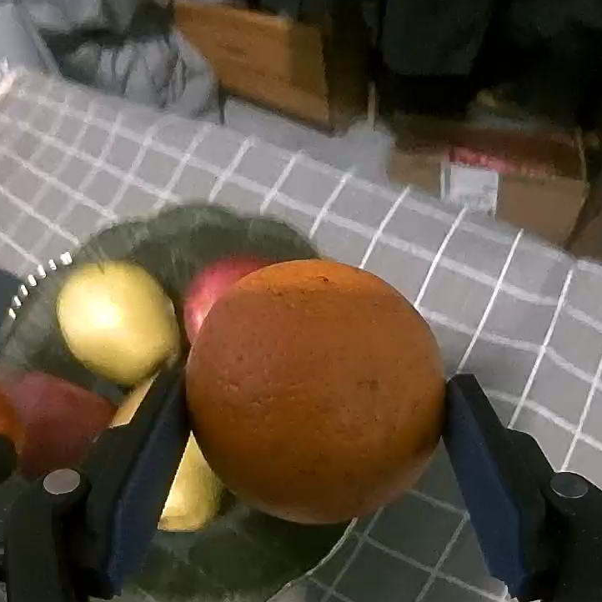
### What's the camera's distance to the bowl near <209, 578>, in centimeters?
Around 23.2 cm.

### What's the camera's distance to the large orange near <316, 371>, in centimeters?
Around 9.8 cm.

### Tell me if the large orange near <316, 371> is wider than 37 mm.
yes

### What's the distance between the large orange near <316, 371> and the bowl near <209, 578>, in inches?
Roughly 8.2 in.

